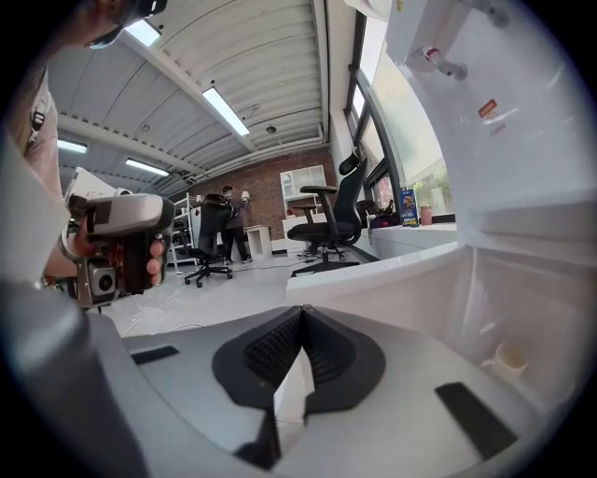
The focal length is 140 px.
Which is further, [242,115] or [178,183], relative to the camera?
[178,183]

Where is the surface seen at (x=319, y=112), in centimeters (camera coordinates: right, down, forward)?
(35.0, -258.5, 237.1)

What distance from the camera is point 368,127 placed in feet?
5.268

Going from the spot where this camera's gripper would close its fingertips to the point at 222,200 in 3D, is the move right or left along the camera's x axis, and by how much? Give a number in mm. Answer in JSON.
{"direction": "left", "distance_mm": 1094}

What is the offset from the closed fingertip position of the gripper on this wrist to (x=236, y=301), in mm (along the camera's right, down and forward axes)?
(-525, 464, 914)

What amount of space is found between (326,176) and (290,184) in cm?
85.7

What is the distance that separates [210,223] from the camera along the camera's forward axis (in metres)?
1.569

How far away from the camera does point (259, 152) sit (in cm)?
303.7

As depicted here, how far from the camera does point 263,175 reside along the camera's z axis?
3.454 m

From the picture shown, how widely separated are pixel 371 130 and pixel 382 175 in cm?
71.2

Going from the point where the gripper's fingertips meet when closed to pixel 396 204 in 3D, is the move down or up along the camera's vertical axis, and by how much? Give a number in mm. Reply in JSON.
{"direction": "up", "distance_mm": 362}

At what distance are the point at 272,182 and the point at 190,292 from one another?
2.990 metres

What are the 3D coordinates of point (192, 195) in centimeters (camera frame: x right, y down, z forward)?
(-362.1, -136.0, 387.5)

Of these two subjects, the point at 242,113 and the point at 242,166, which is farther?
the point at 242,166

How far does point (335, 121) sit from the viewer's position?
6.842 feet

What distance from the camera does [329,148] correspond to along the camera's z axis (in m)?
3.119

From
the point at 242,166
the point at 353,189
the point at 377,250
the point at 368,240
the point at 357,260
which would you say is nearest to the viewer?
the point at 353,189

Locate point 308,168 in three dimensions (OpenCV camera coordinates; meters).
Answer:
(0.130, -1.570, 3.058)

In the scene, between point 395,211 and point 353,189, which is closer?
point 353,189

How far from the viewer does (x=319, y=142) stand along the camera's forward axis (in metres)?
2.953

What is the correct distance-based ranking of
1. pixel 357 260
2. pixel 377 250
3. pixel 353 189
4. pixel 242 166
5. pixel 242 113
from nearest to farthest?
1. pixel 353 189
2. pixel 377 250
3. pixel 357 260
4. pixel 242 113
5. pixel 242 166

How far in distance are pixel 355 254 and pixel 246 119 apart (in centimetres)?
328.2

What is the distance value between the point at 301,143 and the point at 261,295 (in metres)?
3.221

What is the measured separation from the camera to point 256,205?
3.553 metres

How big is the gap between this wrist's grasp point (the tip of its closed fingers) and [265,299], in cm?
105.5

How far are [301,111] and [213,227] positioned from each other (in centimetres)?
275.6

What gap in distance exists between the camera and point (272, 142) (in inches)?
126.62
